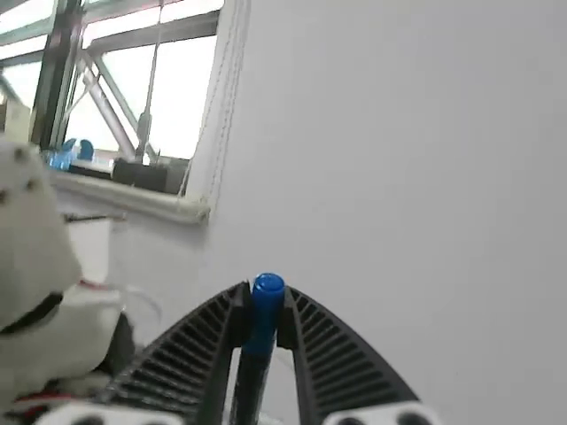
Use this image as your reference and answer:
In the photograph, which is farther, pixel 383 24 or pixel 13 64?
pixel 13 64

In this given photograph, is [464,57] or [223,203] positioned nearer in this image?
[464,57]

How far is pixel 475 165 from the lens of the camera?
0.385 m

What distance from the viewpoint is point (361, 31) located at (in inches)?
18.42

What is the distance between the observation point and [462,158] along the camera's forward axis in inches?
15.39

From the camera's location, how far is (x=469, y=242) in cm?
38.2

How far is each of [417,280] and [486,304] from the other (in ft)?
0.213

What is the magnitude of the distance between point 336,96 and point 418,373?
31.6cm

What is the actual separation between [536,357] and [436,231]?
0.137 m

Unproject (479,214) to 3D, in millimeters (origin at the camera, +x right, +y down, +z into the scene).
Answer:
(177, 2, 379)

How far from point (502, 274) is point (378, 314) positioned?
127 mm

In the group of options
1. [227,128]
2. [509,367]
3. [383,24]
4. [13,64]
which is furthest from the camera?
[13,64]

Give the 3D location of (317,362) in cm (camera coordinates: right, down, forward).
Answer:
(0.6, 3.4, 9.0)

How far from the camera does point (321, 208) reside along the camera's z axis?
18.54 inches

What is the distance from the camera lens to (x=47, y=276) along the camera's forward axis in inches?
4.96

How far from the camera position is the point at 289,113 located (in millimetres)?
512

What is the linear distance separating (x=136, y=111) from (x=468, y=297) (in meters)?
0.733

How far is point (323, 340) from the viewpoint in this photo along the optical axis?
0.098 metres

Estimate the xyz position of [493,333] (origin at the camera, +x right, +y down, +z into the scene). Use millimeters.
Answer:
(183, 110, 365)

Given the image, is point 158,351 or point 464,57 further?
point 464,57

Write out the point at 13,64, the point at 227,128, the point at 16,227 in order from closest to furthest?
the point at 16,227 → the point at 227,128 → the point at 13,64

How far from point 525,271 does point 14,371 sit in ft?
1.224

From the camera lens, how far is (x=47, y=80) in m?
0.959
